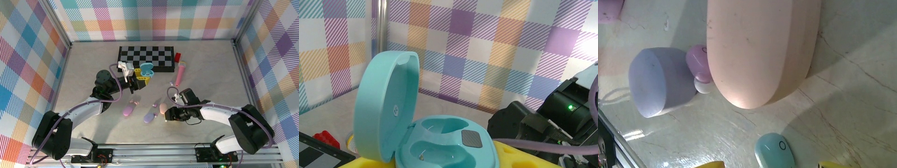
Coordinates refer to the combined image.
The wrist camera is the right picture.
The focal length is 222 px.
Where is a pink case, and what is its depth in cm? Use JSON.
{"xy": [761, 26], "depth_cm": 6.9}
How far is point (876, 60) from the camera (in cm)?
7.3
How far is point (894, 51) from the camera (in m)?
0.07
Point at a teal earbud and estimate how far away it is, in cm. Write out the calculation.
Position in the image: (774, 156)
Opposite edges: (757, 161), (792, 154)
Span in pixels = √((792 − 757)² + (161 − 154)²) = 36 px
Actual span ≈ 1.7 cm
Depth = focal length × actual span ÷ span in pixels = 222 × 1.7 ÷ 36 = 10.5 cm
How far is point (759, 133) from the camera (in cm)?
11.7
